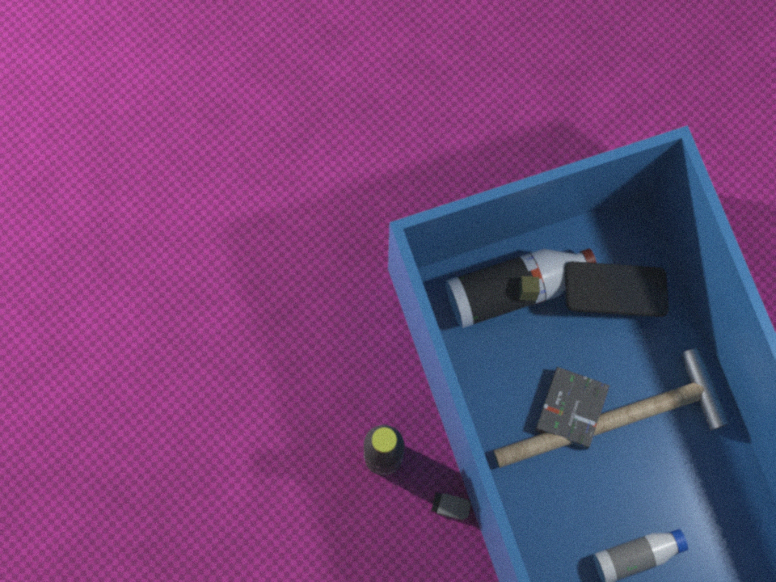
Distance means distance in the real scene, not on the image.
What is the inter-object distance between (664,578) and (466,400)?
350mm

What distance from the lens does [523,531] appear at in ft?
5.902

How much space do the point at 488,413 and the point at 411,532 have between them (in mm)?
192

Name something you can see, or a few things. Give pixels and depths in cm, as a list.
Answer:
- box [572, 407]: 181.5 cm
- bottle [383, 449]: 166.7 cm

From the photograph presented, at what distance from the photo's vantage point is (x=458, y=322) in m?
1.855

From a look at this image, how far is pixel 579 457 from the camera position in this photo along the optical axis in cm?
182.4

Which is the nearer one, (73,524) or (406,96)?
(73,524)

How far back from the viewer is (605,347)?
186.2cm

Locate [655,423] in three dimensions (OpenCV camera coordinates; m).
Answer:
(0.363, 0.180, 1.837)

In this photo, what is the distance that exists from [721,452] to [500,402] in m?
0.305

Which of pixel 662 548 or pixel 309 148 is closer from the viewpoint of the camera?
pixel 662 548

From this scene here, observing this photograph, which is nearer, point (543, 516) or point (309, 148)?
point (543, 516)

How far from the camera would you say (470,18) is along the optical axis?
6.516 feet

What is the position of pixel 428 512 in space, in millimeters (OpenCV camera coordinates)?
(54, 297, 1807)

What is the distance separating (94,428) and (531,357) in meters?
0.603

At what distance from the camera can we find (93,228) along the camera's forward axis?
1902 millimetres

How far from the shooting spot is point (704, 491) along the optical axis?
5.952ft

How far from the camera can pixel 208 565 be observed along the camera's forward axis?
1.787m
